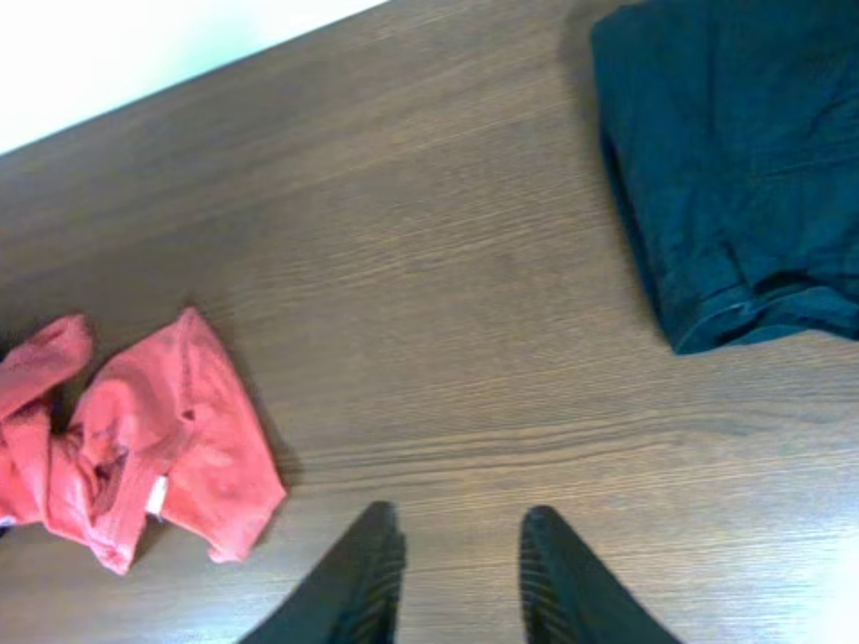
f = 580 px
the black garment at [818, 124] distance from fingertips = 389mm
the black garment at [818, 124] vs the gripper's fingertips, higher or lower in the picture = higher
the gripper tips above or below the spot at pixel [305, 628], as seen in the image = above
